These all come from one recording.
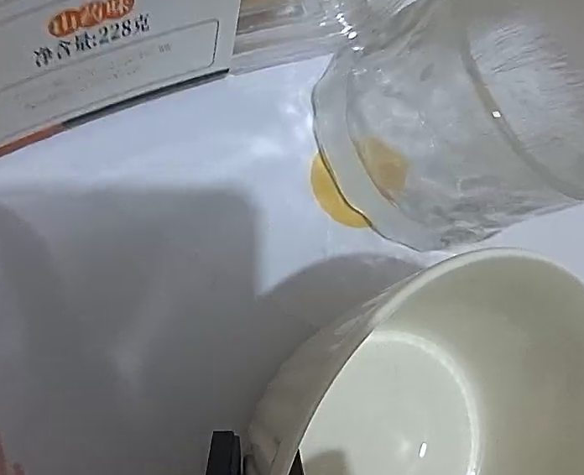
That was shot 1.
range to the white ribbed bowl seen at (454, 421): 15.2 cm
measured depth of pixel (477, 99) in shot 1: 10.8 cm
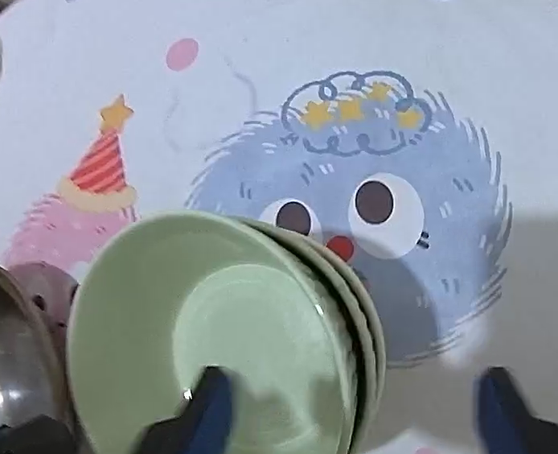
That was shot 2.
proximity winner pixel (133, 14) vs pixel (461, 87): Pixel (461, 87)
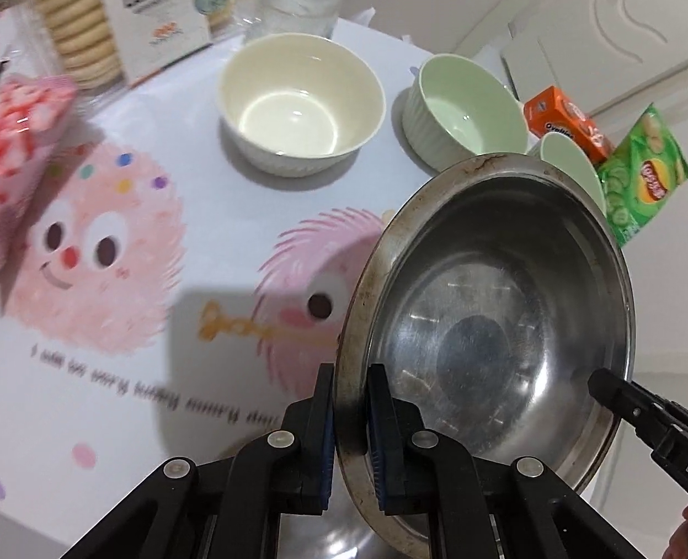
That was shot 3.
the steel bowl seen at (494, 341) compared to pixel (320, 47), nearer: The steel bowl seen at (494, 341)
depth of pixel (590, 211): 13.3 cm
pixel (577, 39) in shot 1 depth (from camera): 8.1 cm
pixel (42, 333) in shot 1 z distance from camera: 11.7 cm
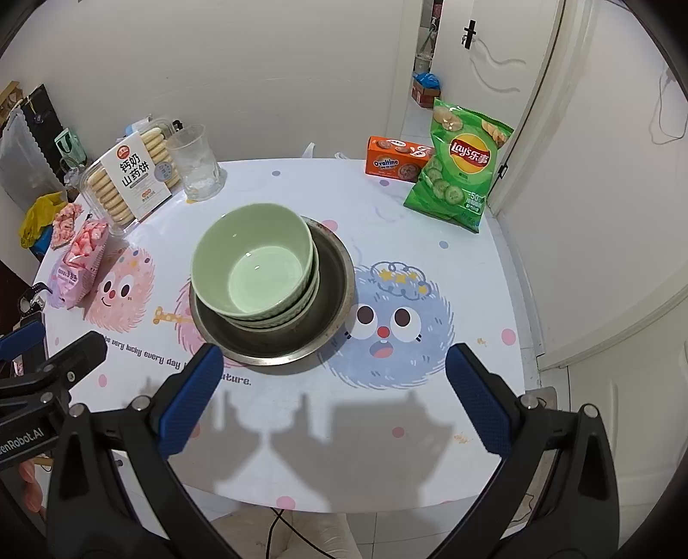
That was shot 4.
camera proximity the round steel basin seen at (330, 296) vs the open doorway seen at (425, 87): The round steel basin
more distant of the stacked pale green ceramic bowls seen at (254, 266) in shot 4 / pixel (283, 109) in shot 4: Pixel (283, 109) in shot 4
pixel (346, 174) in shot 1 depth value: 15.0 cm
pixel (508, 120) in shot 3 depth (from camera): 27.9 cm
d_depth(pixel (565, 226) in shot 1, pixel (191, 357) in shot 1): 6.3 cm
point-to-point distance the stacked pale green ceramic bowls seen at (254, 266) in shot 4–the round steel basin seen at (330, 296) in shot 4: 8.7 cm
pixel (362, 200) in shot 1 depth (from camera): 15.0 cm
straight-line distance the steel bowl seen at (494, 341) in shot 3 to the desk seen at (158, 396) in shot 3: 20.6 cm
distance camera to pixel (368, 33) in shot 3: 28.2 cm
